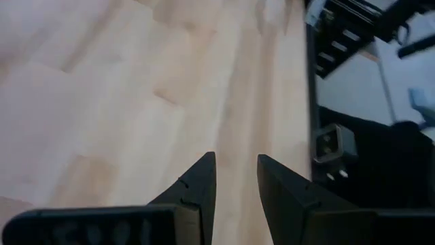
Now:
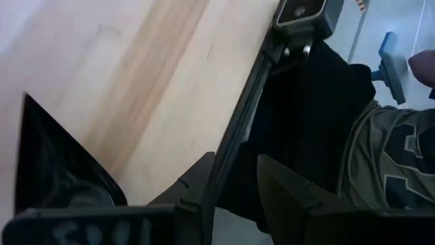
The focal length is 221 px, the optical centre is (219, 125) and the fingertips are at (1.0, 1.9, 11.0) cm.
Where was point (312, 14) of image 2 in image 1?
[335, 151]
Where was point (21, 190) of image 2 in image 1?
out of view
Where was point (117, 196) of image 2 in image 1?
out of view
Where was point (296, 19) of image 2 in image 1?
[326, 154]
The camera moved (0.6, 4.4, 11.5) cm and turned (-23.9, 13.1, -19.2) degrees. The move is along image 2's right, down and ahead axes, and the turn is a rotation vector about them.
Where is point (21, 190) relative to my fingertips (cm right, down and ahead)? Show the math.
In image 1: out of view, so can't triangulate
Estimated depth ≈ 11.0 cm
Right of the camera ≈ -10.0 cm
Down from the camera ≈ 3.3 cm
Offset = (right, down, depth) - fingertips = (-10.0, 3.3, 11.0) - (1.0, 1.9, 11.0) = (-11.0, 1.4, 0.0) cm
Between the fingers? no
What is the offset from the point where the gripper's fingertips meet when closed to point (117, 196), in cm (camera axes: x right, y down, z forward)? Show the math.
In image 1: out of view, so can't triangulate
Estimated depth ≈ 13.6 cm
Right of the camera = (x - centre x) × depth / focal length = (117 - 219) × 13.6 / 221 = -6.3 cm
Down from the camera = (y - centre y) × depth / focal length = (196 - 125) × 13.6 / 221 = 4.4 cm
Offset = (right, down, depth) - fingertips = (-6.3, 4.4, 13.6) - (1.0, 1.9, 11.0) = (-7.3, 2.5, 2.6) cm
Between the fingers? no
